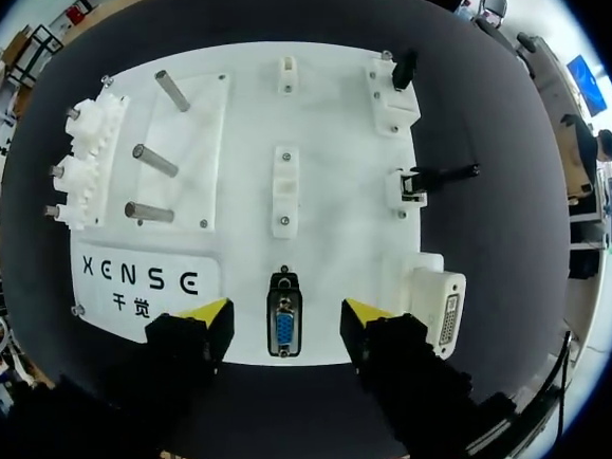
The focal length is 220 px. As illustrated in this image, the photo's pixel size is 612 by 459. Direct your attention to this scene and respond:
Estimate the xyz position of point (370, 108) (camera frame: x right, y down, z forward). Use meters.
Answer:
(0.049, -0.089, 0.144)

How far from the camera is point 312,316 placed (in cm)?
13.7

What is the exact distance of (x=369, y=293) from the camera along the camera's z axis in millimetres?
141

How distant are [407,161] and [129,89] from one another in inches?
9.90

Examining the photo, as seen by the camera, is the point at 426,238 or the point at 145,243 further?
the point at 426,238

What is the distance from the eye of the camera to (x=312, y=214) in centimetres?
13.9

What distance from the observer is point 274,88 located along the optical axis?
5.46 inches

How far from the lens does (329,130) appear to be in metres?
0.141

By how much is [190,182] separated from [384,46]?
220 mm

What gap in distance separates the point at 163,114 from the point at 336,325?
196mm

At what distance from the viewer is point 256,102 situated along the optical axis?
137 millimetres

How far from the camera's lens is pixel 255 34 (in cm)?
14.7

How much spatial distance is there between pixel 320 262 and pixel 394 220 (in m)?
0.058

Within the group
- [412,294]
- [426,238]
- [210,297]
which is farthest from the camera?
[426,238]

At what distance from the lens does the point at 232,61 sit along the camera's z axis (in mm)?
137

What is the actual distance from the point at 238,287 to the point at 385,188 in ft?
0.379

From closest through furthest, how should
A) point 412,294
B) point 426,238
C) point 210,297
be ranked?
1. point 412,294
2. point 210,297
3. point 426,238

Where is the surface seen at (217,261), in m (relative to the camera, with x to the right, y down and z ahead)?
(-0.055, 0.021, 0.132)

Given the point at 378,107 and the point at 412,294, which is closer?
the point at 412,294

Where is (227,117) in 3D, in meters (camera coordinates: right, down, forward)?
(-0.054, -0.078, 0.135)

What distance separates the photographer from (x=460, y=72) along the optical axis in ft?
0.549

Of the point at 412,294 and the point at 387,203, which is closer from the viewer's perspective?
the point at 412,294

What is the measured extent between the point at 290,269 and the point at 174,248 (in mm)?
78
